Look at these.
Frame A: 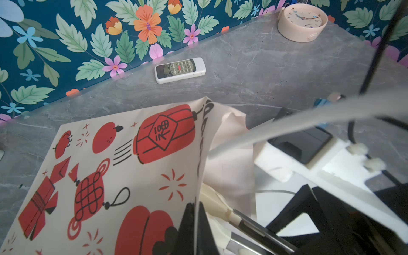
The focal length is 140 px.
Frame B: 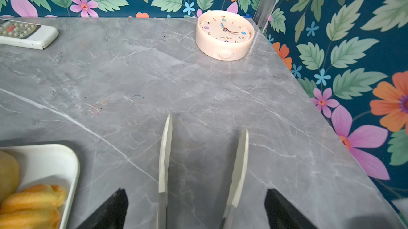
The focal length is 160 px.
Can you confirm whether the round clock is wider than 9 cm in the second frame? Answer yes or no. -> Yes.
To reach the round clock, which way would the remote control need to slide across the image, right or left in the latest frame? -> Right.
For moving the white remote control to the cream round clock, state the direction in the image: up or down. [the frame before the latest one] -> Up.
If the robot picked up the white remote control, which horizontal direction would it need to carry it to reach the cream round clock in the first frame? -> Right.
